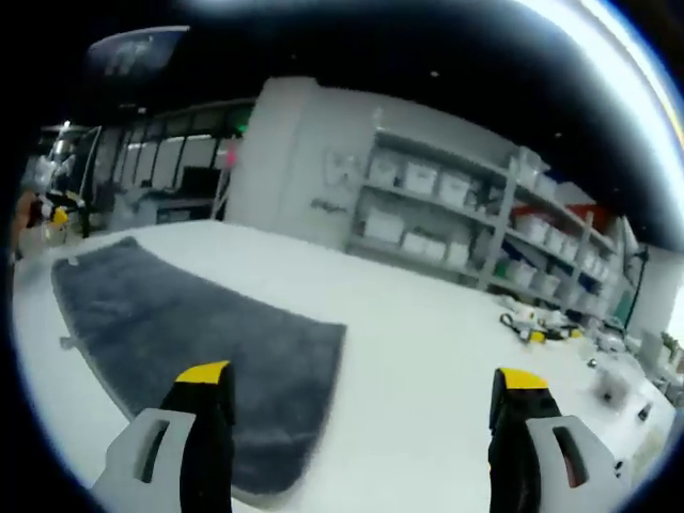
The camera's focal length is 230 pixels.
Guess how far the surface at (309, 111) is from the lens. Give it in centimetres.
about 237.4 cm

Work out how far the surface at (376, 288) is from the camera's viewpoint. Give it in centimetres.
about 69.8 cm

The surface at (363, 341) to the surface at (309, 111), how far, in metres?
about 2.972 m

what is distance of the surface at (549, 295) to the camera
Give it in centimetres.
about 211.9 cm

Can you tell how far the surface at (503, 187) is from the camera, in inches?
about 88.5 in

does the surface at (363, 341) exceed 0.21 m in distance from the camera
yes

